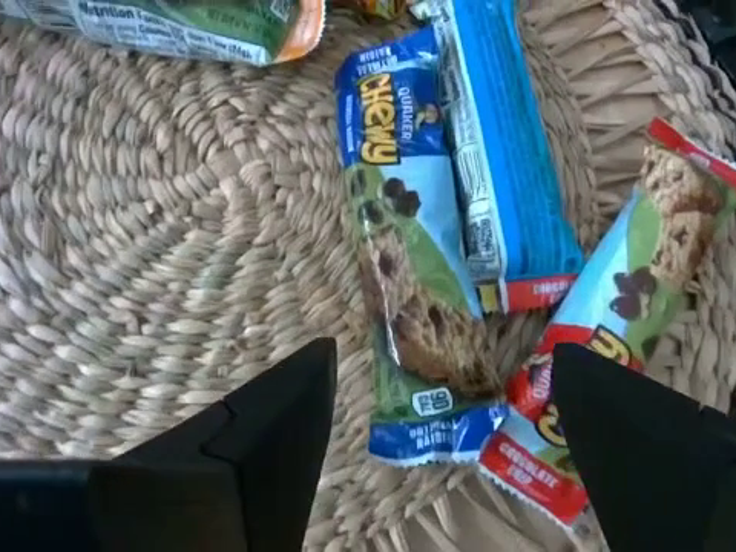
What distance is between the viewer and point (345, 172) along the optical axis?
16.0 cm

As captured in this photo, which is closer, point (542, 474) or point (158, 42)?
point (542, 474)

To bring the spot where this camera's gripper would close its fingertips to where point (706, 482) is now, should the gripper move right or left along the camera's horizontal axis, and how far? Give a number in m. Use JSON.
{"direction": "right", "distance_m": 0.022}

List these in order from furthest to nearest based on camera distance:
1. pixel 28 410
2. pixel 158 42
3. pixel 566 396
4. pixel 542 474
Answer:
pixel 158 42 > pixel 28 410 > pixel 542 474 > pixel 566 396

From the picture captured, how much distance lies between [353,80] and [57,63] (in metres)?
0.110

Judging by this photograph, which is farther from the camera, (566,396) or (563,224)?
(563,224)

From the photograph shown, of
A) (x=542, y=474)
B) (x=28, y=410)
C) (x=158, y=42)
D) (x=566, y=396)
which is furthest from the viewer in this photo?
(x=158, y=42)

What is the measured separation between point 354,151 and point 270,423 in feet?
0.352

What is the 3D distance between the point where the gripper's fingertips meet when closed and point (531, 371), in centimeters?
3.8

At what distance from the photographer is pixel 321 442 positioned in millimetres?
93

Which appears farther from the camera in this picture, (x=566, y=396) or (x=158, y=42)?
(x=158, y=42)

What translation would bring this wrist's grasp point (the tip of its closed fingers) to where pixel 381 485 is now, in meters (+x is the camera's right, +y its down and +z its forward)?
(-0.015, 0.042, 0.038)

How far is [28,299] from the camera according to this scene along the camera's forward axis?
163 millimetres

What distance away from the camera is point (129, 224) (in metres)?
0.169

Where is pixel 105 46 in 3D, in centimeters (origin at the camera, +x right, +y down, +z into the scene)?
(-9.6, -8.4, 19.0)

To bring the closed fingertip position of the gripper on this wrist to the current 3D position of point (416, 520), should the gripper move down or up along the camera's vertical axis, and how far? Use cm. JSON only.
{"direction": "down", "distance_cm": 5.1}

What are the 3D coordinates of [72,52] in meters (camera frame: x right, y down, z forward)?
(-0.107, -0.081, 0.190)

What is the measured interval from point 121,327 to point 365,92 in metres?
0.107

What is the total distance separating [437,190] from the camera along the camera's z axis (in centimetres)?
15.2

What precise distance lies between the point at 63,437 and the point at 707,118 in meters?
0.246

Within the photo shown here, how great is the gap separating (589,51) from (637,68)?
0.066 feet

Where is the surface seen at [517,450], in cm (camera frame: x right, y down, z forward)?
(4.1, 4.8, 13.4)

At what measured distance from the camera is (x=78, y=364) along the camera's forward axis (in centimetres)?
15.7

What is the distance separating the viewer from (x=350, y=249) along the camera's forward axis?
16.7 centimetres

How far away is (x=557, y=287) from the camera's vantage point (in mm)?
151

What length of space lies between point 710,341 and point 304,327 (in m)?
0.135

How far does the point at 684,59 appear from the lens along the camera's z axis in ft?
0.620
